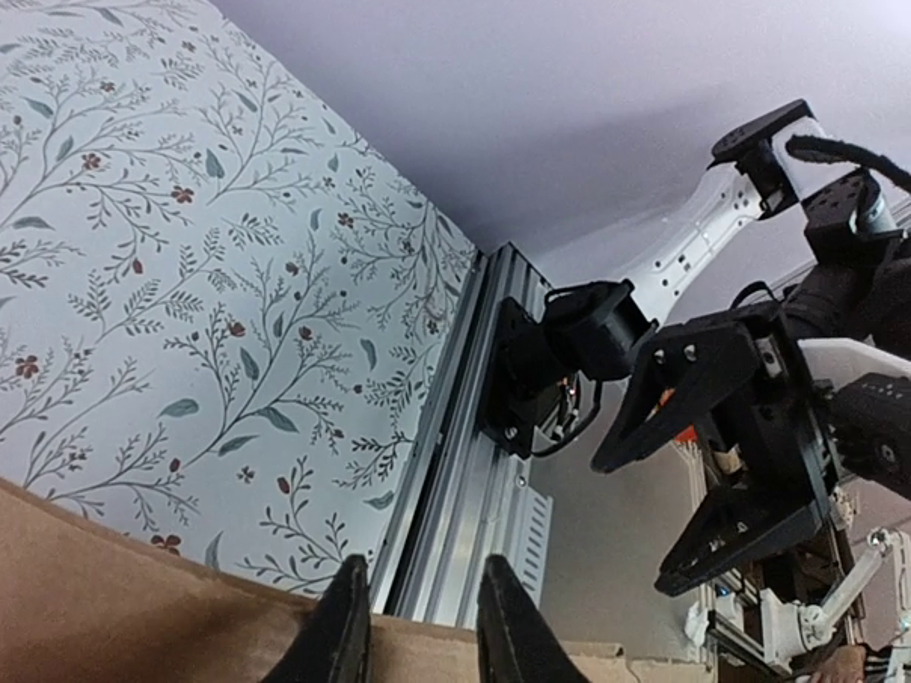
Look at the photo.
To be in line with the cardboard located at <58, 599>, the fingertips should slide 6.1 cm to the left.
